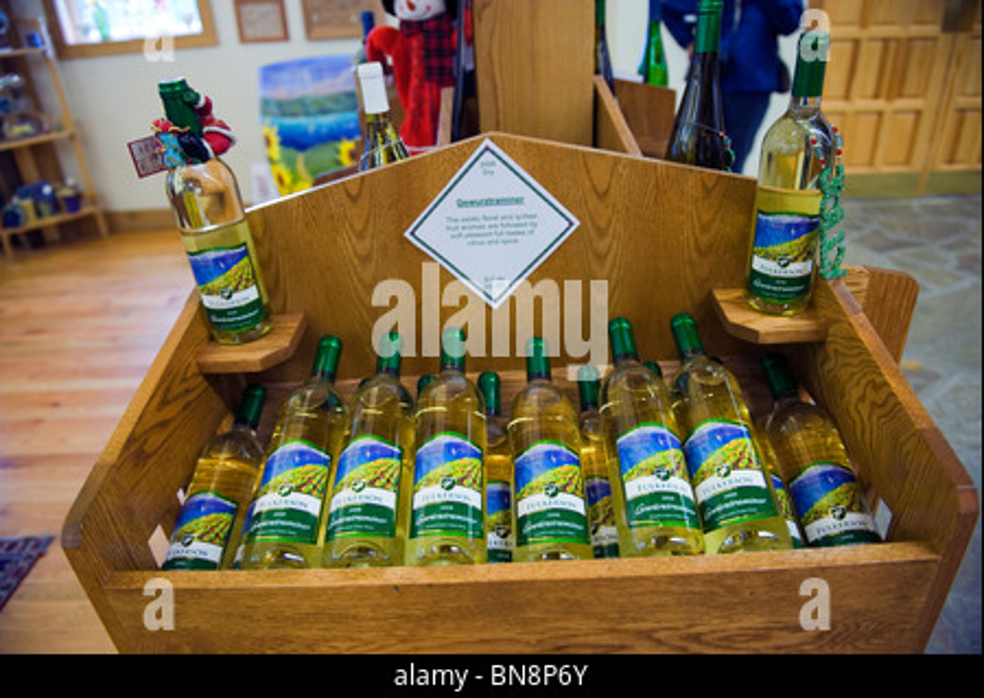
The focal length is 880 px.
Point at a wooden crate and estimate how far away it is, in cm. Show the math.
Position in the image: (534, 600)
Edges: (108, 449), (941, 436)
Apparent size = √((941 - 108)² + (449 - 436)²) = 833 px
Real size ≈ 81.1 cm
Depth = focal length · real size / apparent size = 880 · 81.1 / 833 = 85.7 cm
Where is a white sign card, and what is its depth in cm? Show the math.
Position in the image: (493, 224)
Edges: (425, 250), (556, 200)
Apparent size = √((556 - 425)² + (250 - 200)²) = 140 px
Real size ≈ 16.8 cm
Depth = focal length · real size / apparent size = 880 · 16.8 / 140 = 105.6 cm
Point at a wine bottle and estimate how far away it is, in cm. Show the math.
Position in the image: (792, 191)
Edges: (772, 313), (814, 31)
Apparent size = √((814 - 772)² + (313 - 31)²) = 285 px
Real size ≈ 31.4 cm
Depth = focal length · real size / apparent size = 880 · 31.4 / 285 = 97.0 cm
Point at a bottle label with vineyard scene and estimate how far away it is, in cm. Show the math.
Position in the image: (727, 475)
Edges: (709, 421), (742, 519)
Apparent size = √((742 - 709)² + (519 - 421)²) = 103 px
Real size ≈ 10.4 cm
Depth = focal length · real size / apparent size = 880 · 10.4 / 103 = 88.9 cm
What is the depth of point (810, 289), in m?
1.008
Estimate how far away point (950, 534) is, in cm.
76.5
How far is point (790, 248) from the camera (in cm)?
97.0
